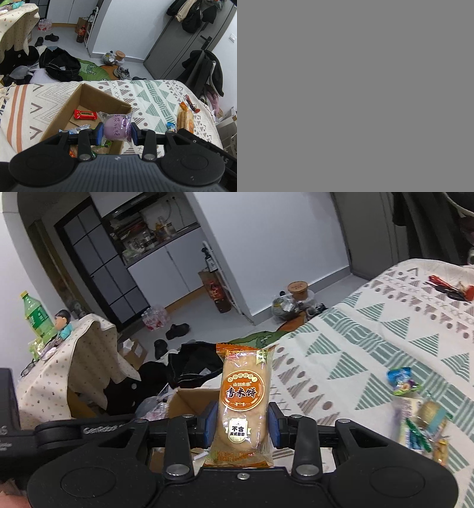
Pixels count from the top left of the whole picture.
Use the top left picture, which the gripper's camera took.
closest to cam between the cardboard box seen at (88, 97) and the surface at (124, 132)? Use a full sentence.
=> Depth-wise, of the cardboard box seen at (88, 97) and the surface at (124, 132), the nearer is the surface at (124, 132).
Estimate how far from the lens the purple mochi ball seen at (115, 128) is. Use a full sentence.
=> The z-distance from the camera to the purple mochi ball seen at (115, 128) is 0.129 m.
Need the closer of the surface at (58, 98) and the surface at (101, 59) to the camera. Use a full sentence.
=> Of the surface at (58, 98) and the surface at (101, 59), the lower depth value goes to the surface at (58, 98).
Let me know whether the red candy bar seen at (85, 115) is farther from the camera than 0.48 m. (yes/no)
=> No
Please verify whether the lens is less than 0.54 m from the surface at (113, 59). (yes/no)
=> No
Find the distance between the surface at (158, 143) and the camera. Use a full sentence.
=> The z-distance from the camera to the surface at (158, 143) is 0.093 m.
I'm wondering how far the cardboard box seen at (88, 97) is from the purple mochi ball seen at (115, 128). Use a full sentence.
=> As the crow flies, the purple mochi ball seen at (115, 128) to the cardboard box seen at (88, 97) is 0.203 m.
